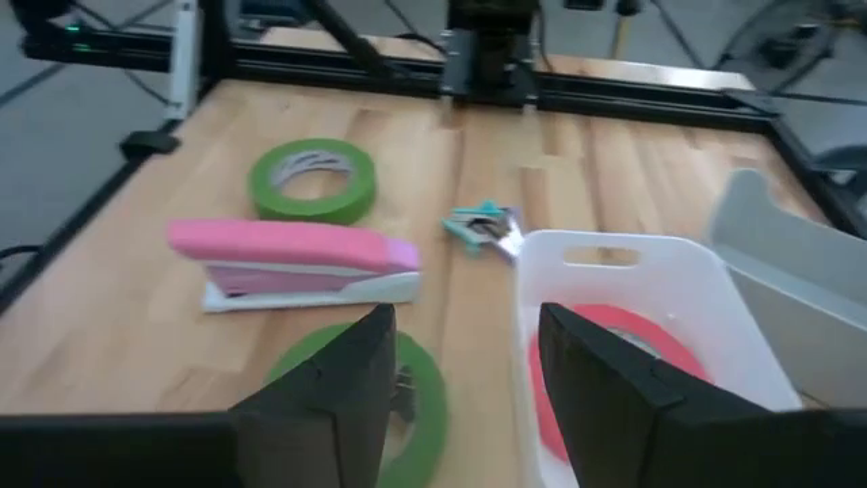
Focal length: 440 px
Operator: Taking max over x of the image's centre point and the pink stapler, which would be picked, the object or the centre?
Robot: The centre.
Operator: Towing the green tape roll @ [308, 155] and the pink stapler away from the lens together, is the green tape roll the trailing one?
Robot: No.
